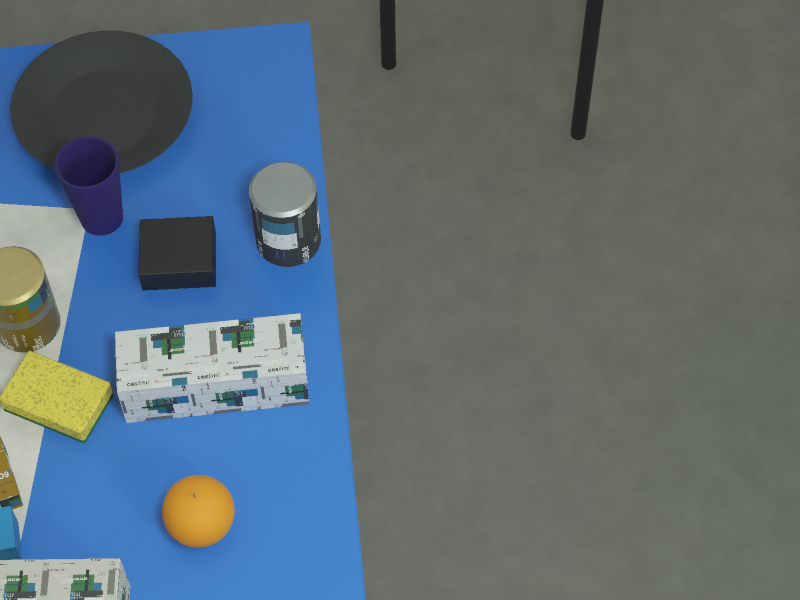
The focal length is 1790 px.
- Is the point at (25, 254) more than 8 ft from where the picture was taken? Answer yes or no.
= no
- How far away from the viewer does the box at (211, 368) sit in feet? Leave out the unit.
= 6.2
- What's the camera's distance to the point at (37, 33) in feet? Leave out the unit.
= 11.1
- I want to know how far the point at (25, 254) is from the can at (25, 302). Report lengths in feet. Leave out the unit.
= 0.2
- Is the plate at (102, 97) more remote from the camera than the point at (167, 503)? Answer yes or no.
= yes
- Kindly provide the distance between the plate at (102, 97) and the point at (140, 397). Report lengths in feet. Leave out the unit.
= 1.5
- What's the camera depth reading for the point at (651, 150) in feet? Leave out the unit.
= 10.6
